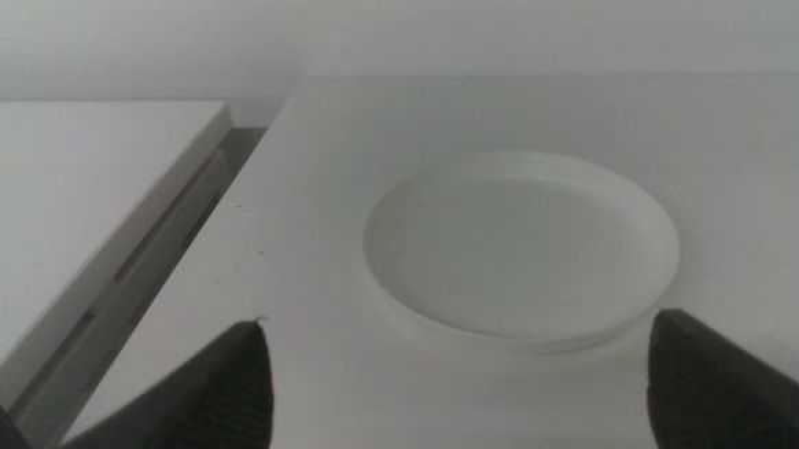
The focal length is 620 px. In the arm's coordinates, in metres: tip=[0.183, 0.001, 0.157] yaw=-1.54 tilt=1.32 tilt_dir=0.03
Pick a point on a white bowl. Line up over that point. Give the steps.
White bowl: pixel (522, 251)
Spot straight below the gripper: below the image
Offset right in the image ≈ 0.050 m
Offset up in the image ≈ 0.216 m
Image right, in the arm's axes = (cos(yaw), sin(yaw)) = (cos(-1.54), sin(-1.54)) = (0.031, -1.000)
Image up, in the arm's axes = (-sin(yaw), cos(yaw)) = (1.000, 0.031)
Move = offset right · image right + offset up · image up = 0.050 · (0.031, -1.000) + 0.216 · (1.000, 0.031) = (0.218, -0.043) m
Goal = tip + move = (0.183, 0.001) + (0.218, -0.043) = (0.401, -0.042) m
Distance to move = √(0.218² + (-0.043)²) = 0.222 m
Already lined up (within 0.02 m)? 0.222 ≥ 0.02, so no
